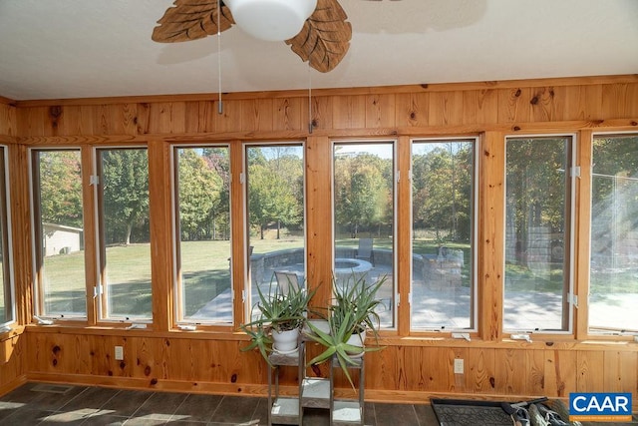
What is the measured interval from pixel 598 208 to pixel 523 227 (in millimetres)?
537

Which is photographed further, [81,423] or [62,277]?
[62,277]

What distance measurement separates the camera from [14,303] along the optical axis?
2467 mm

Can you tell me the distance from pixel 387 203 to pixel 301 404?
1.54 metres

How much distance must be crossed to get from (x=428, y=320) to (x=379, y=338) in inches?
16.6

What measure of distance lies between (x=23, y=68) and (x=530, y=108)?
346 cm

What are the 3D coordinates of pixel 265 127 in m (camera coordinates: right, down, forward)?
(-0.42, -0.68, 2.29)

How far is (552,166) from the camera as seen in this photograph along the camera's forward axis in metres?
2.18

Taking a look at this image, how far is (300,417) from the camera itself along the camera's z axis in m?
1.92

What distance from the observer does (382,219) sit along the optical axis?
7.61ft

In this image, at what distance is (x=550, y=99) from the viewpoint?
6.88 feet

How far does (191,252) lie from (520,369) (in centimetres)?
271

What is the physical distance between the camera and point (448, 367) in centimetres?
220

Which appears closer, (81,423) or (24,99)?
(81,423)

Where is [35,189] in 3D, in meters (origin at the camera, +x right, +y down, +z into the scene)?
(-2.47, -0.21, 2.53)

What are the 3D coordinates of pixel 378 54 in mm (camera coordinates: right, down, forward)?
(351, -937, 1719)

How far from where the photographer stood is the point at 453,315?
7.55 feet

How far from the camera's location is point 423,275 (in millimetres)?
2318

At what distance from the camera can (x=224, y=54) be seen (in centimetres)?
171

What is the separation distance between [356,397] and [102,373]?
211cm
